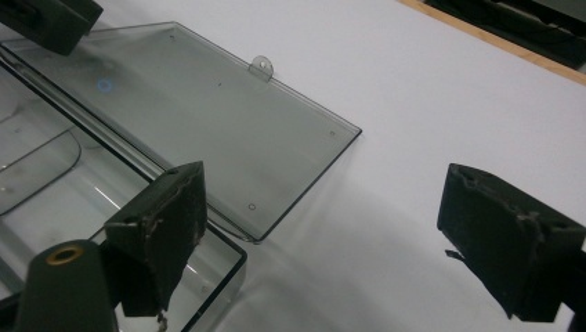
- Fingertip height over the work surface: 6 cm.
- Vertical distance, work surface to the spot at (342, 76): 0 cm.
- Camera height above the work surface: 16 cm.
